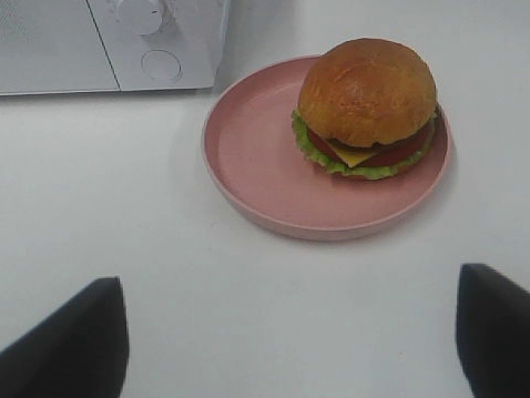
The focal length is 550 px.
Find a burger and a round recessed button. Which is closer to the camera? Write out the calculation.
Burger: at (365, 112), depth ≈ 39.3 cm
Round recessed button: at (161, 64), depth ≈ 50.8 cm
Depths: 39.3 < 50.8
Closer: burger
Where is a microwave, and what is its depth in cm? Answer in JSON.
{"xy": [47, 6], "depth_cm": 46.5}
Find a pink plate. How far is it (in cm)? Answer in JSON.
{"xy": [284, 192], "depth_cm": 44.9}
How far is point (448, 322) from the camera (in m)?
0.376
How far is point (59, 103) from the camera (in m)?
0.550
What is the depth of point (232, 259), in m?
0.417
